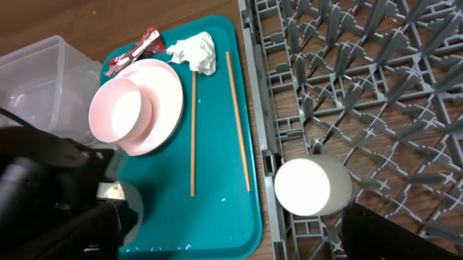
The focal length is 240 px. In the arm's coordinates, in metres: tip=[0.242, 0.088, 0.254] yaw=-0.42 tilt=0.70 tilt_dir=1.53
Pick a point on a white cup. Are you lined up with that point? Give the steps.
White cup: at (312, 178)
Where the gripper would land, going straight down: (276, 194)
Offset right in the picture ≈ 0.037 m
Offset up in the picture ≈ 0.016 m
Picture right, in the arm's axes = (cos(yaw), sin(yaw)) = (cos(-0.42), sin(-0.42)) = (0.913, -0.408)
Picture up, in the arm's axes = (-sin(yaw), cos(yaw)) = (0.408, 0.913)
Move = offset right × picture right + offset up × picture up = 0.037 × (0.913, -0.408) + 0.016 × (0.408, 0.913) = (0.040, 0.000) m
Goal = tip + move = (0.242, 0.088) + (0.040, 0.000) = (0.282, 0.088) m
Length of the move = √(0.040² + 0.000²) = 0.040 m
Lined up (within 0.02 m)? 0.040 ≥ 0.02, so no
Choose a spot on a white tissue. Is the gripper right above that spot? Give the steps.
White tissue: at (193, 50)
Where the gripper would land, going straight down: (276, 194)
Offset right in the picture ≈ -0.139 m
Offset up in the picture ≈ 0.229 m
Picture right, in the arm's axes = (cos(yaw), sin(yaw)) = (cos(-0.42), sin(-0.42)) = (0.913, -0.408)
Picture up, in the arm's axes = (-sin(yaw), cos(yaw)) = (0.408, 0.913)
Move = offset right × picture right + offset up × picture up = -0.139 × (0.913, -0.408) + 0.229 × (0.408, 0.913) = (-0.033, 0.266) m
Goal = tip + move = (0.242, 0.088) + (-0.033, 0.266) = (0.209, 0.354) m
Length of the move = √((-0.033)² + 0.266²) = 0.268 m
Lined up (within 0.02 m)? 0.268 ≥ 0.02, so no
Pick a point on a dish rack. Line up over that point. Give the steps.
Dish rack: at (354, 61)
Where the gripper would land, going straight down: (276, 194)
Offset right in the picture ≈ 0.109 m
Offset up in the picture ≈ 0.183 m
Picture right, in the arm's axes = (cos(yaw), sin(yaw)) = (cos(-0.42), sin(-0.42)) = (0.913, -0.408)
Picture up, in the arm's axes = (-sin(yaw), cos(yaw)) = (0.408, 0.913)
Move = offset right × picture right + offset up × picture up = 0.109 × (0.913, -0.408) + 0.183 × (0.408, 0.913) = (0.174, 0.123) m
Goal = tip + move = (0.242, 0.088) + (0.174, 0.123) = (0.416, 0.211) m
Length of the move = √(0.174² + 0.123²) = 0.213 m
Lined up to begin with (within 0.02 m)? 0.213 ≥ 0.02, so no
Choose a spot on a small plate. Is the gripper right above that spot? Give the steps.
Small plate: at (150, 72)
Where the gripper would land, going straight down: (276, 194)
Offset right in the picture ≈ -0.240 m
Offset up in the picture ≈ 0.213 m
Picture right, in the arm's axes = (cos(yaw), sin(yaw)) = (cos(-0.42), sin(-0.42)) = (0.913, -0.408)
Picture up, in the arm's axes = (-sin(yaw), cos(yaw)) = (0.408, 0.913)
Move = offset right × picture right + offset up × picture up = -0.240 × (0.913, -0.408) + 0.213 × (0.408, 0.913) = (-0.132, 0.292) m
Goal = tip + move = (0.242, 0.088) + (-0.132, 0.292) = (0.110, 0.380) m
Length of the move = √((-0.132)² + 0.292²) = 0.320 m
Lined up (within 0.02 m)? 0.320 ≥ 0.02, so no
